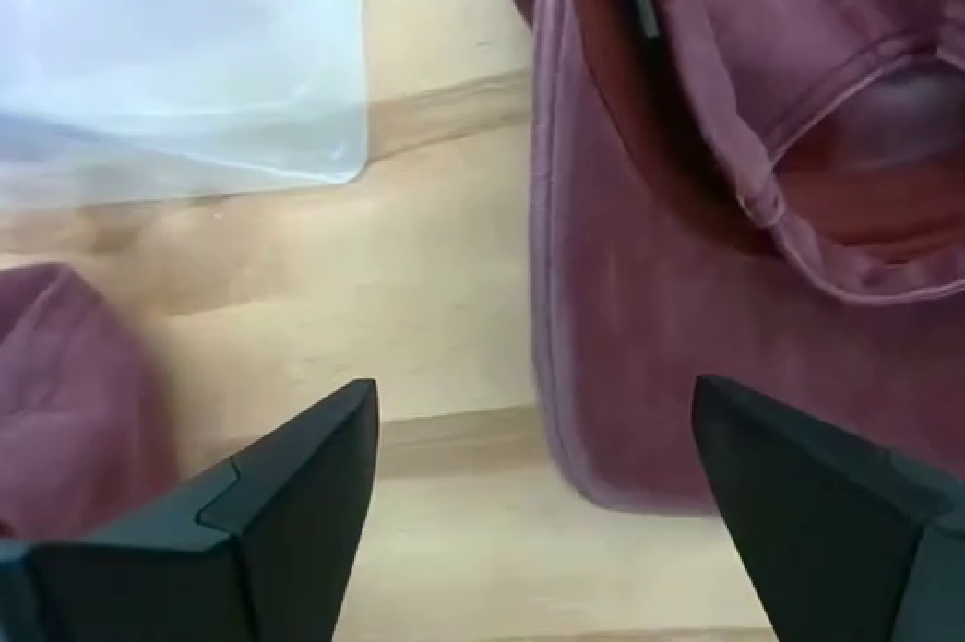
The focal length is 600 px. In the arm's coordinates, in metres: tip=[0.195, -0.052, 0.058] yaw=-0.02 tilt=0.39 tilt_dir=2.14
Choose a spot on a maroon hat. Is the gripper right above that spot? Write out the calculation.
Maroon hat: pixel (809, 237)
Going straight down, the gripper lands at: (560, 391)
Offset right in the image ≈ 0.057 m
Offset up in the image ≈ 0.035 m
Image right, in the arm's axes = (cos(yaw), sin(yaw)) = (cos(-0.02), sin(-0.02)) = (1.000, -0.020)
Image up, in the arm's axes = (-sin(yaw), cos(yaw)) = (0.020, 1.000)
Move = offset right × image right + offset up × image up = 0.057 × (1.000, -0.020) + 0.035 × (0.020, 1.000) = (0.058, 0.034) m
Target = tip + move = (0.195, -0.052) + (0.058, 0.034) = (0.253, -0.018) m
Distance to move = √(0.058² + 0.034²) = 0.067 m
Lined up (within 0.02 m)? 0.067 ≥ 0.02, so no
